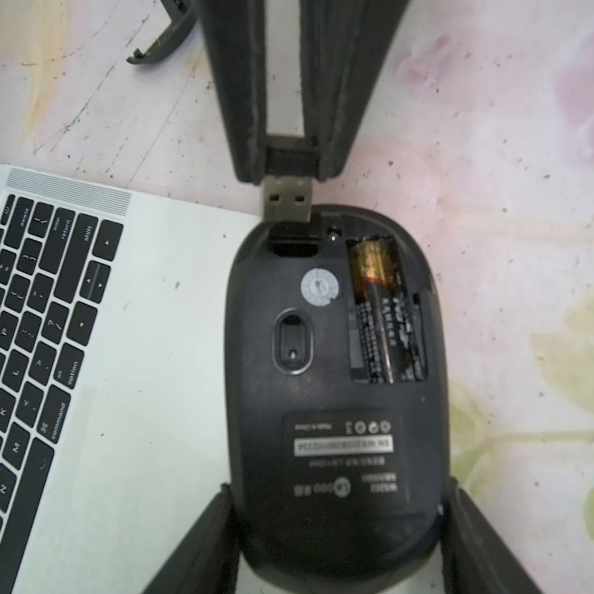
- tool tip to the black mouse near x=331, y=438 (mm): 24
- fingertips to the laptop along approach axis (mm): 64
- the battery from gripper fingertips (mm): 49
- the laptop lateral offset from jaws (mm): left 73
